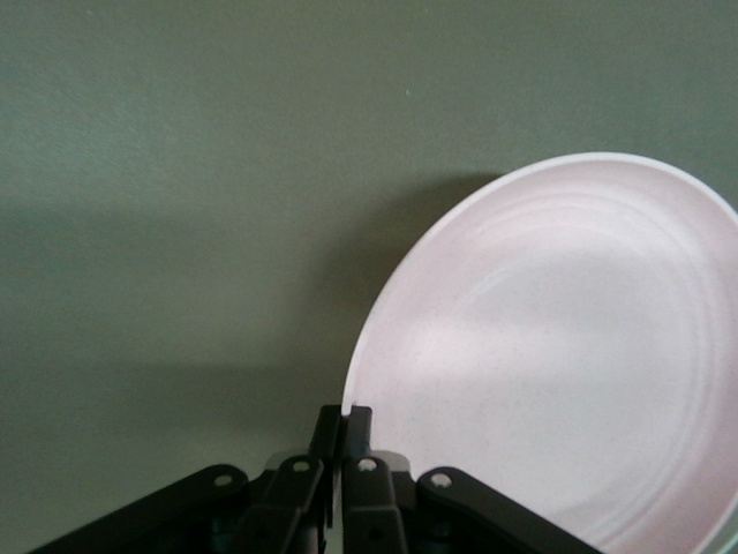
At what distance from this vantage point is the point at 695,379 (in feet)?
0.657

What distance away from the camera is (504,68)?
7.73 inches

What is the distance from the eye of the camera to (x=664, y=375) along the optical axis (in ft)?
0.663

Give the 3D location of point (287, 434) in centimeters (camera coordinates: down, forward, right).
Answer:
(7.2, 21.2, -4.0)

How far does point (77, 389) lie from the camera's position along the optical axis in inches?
7.84

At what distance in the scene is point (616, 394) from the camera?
0.203 metres

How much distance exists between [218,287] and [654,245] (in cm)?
18.7

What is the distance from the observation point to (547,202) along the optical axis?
0.175m

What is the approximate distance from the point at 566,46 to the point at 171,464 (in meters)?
0.263

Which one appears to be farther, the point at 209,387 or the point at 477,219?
the point at 209,387

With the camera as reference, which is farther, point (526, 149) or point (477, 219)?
point (526, 149)

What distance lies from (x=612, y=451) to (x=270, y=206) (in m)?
0.193

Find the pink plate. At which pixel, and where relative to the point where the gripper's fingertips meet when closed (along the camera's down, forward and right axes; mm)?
(565, 346), offset (-33, 33, 96)

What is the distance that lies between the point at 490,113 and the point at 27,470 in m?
0.265

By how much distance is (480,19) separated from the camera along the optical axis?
0.192 m

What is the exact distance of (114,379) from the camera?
0.657 ft

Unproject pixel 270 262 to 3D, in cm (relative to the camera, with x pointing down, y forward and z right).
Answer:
(-0.9, 19.9, -4.6)
